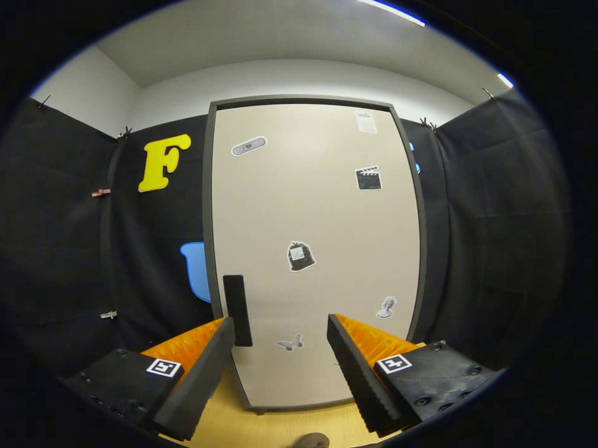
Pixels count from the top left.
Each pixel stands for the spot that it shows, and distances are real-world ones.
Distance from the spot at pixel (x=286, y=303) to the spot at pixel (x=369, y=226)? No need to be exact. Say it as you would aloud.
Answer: nineteen centimetres
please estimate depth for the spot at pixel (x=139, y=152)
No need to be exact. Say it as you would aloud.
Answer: seventy-four centimetres
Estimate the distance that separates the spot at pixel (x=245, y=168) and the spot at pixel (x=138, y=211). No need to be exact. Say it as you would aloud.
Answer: seventy-nine centimetres
